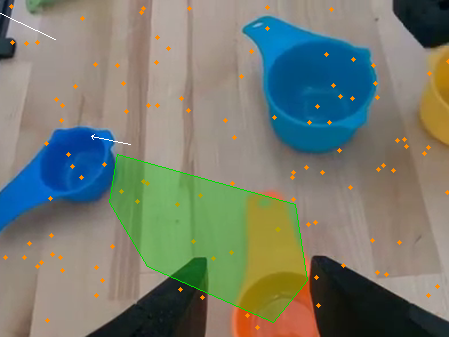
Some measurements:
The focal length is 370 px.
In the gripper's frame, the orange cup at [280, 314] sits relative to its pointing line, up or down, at 4.4 inches down.
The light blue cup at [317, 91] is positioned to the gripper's right.
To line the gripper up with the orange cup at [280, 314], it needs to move 1.2 inches to the right.
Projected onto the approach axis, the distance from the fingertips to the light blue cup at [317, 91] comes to 9.8 inches.
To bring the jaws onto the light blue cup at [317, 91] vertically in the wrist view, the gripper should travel 1.5 inches up.
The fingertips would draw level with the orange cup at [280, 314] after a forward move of 5.1 inches.
